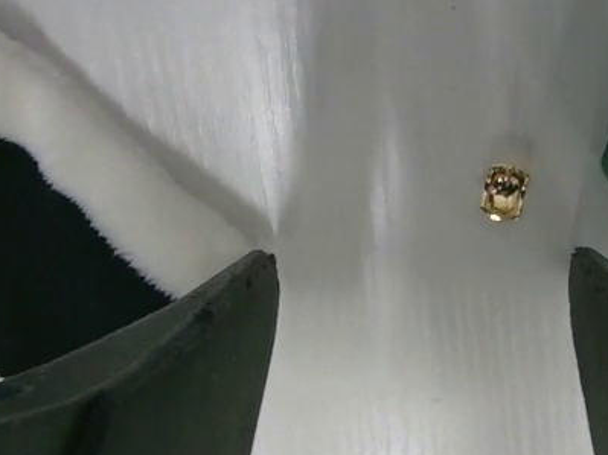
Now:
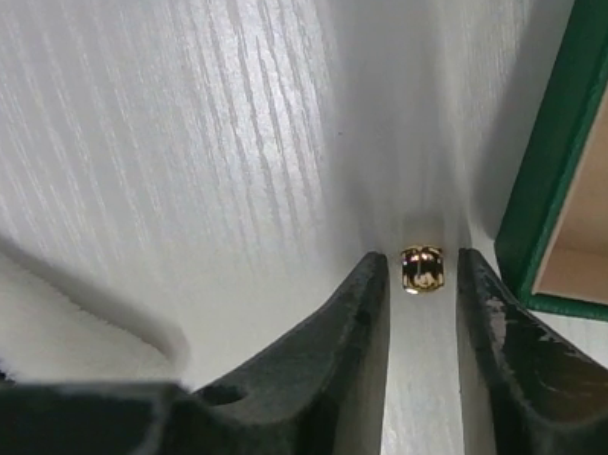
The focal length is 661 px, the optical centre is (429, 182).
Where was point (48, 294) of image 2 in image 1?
[146, 162]
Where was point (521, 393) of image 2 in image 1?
on the gripper
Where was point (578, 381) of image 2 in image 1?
on the gripper
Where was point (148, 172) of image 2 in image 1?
[259, 45]
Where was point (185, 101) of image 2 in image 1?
out of view
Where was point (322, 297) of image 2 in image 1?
[411, 199]
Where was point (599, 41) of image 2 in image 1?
out of view
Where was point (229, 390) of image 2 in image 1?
on the gripper
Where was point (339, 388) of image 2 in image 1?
on the gripper
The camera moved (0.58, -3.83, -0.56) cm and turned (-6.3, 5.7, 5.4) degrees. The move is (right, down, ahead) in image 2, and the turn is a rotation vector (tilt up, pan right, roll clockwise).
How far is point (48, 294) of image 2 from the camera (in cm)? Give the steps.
In image 1: (146, 162)
Lens distortion: small
Without the rotation = (146, 162) rotated by (6.3, -5.7, -5.4) degrees = (58, 118)
Shift in y = 118 - 294 = -176 px
Pixels from centre = 118 - 182 = -64 px
Depth = (focal length * move down - pixels from centre * move ahead) / shift = (661 * (-3.83) - (-64) * (-0.56)) / (-176) = (-2531.63 - 35.84) / (-176) = -2567.47 / (-176) = 14.6 cm
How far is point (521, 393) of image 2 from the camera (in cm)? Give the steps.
In image 1: it moves with the camera, so can't triangulate
Depth by eye: about 7.2 cm
